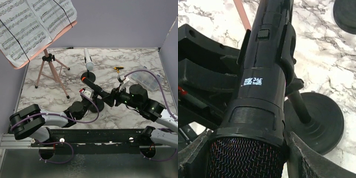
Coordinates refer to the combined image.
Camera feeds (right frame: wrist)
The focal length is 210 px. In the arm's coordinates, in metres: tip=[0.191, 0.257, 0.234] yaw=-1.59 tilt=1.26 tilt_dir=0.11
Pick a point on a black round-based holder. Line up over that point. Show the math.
Black round-based holder: at (316, 122)
Where the gripper would land: (252, 136)
Error right in the picture: about 0.019 m
Error up in the picture: about 0.061 m
Picture right, in the arm's axes = (cos(yaw), sin(yaw)) = (cos(-1.59), sin(-1.59)) = (-0.019, -1.000)
Picture up, in the arm's axes = (-sin(yaw), cos(yaw)) = (1.000, -0.019)
Move = error right * picture right + error up * picture up = 0.019 * (-0.019, -1.000) + 0.061 * (1.000, -0.019) = (0.061, -0.020) m
Target = tip + move = (0.191, 0.257) + (0.061, -0.020) = (0.252, 0.237) m
Distance to move = sqrt(0.061^2 + (-0.020)^2) = 0.064 m
Already lined up (within 0.02 m)? 0.064 >= 0.02, so no
